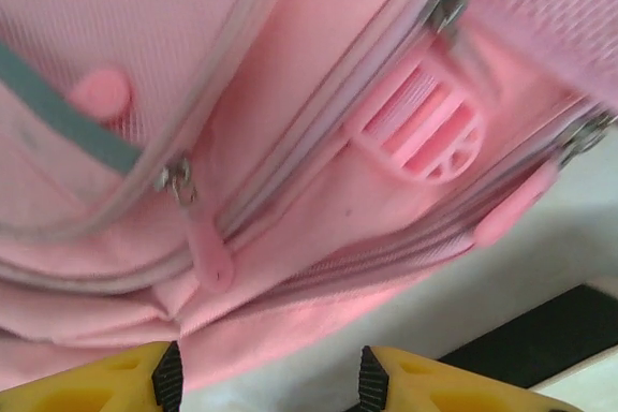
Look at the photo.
(1) Suppose the right side of the image were blacked out. Would the part of the pink backpack at x=214, y=151 be hidden?
A: yes
B: no
Solution: B
(2) Of the two sideways gaps around the zip slider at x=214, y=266, is the gap to the left border the larger one?
A: yes
B: no
Solution: B
